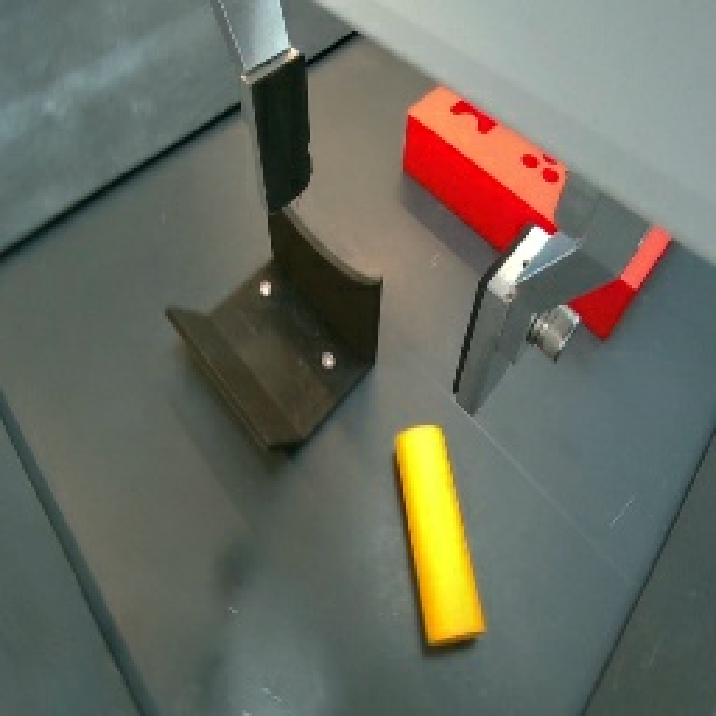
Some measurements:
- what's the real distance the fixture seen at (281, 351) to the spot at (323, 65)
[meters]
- 0.330 meters
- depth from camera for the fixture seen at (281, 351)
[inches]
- 13.5 inches
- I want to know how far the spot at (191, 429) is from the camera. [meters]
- 0.321 meters
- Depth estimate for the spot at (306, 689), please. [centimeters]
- 25.0 centimeters
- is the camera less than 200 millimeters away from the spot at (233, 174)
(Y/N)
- N
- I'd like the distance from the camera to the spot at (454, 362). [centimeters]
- 35.0 centimeters
